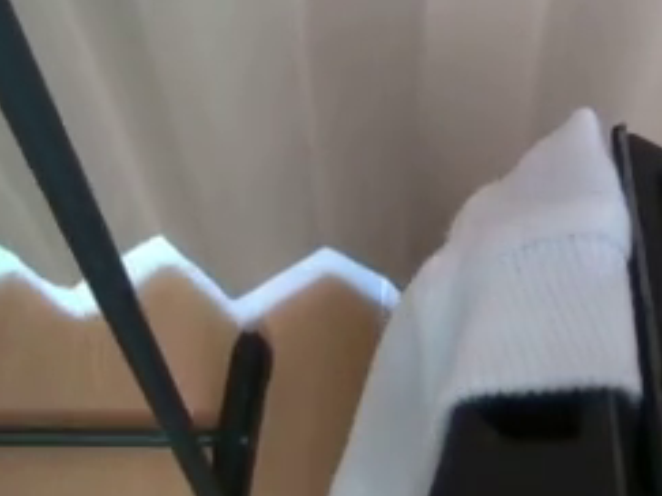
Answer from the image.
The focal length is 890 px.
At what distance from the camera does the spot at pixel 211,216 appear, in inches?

38.0 in

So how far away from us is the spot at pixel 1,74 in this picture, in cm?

44.3 cm

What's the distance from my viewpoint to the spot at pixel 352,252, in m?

1.058 m

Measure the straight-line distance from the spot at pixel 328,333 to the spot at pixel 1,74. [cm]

65.9 cm

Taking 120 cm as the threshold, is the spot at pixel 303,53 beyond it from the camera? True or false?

false

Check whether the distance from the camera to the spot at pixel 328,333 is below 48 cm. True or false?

false

